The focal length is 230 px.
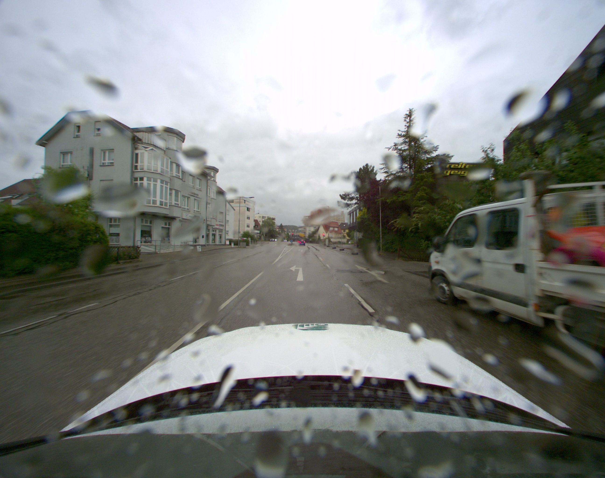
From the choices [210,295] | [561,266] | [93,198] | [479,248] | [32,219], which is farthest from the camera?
[93,198]

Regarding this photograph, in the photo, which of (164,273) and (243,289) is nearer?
(243,289)

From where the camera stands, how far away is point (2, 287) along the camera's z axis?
781cm

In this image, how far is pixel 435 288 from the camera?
547 centimetres

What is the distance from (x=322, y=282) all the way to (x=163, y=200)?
19868 millimetres

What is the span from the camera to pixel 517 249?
3349 mm

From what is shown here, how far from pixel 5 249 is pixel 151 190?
13830 mm

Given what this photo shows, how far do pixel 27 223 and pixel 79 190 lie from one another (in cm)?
897

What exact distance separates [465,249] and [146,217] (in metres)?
25.3

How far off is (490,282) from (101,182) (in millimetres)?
27690

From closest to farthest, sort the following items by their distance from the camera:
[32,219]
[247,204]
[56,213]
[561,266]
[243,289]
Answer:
[561,266], [243,289], [32,219], [56,213], [247,204]

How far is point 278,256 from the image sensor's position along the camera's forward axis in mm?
19427

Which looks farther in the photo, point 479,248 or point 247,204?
point 247,204

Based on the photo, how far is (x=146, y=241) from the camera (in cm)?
2192

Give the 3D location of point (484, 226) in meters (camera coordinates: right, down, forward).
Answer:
(3.14, -0.20, 3.98)

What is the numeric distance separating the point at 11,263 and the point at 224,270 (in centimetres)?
718

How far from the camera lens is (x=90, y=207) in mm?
15300

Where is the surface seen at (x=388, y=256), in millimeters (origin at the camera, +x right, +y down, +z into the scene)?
(6771, 1509, 18773)

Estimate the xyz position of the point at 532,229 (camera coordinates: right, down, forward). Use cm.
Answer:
(317, -11, 318)

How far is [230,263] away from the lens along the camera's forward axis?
14.0 metres

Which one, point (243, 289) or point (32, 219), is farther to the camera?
point (32, 219)

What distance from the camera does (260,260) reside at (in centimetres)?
1555

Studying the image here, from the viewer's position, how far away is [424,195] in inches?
663
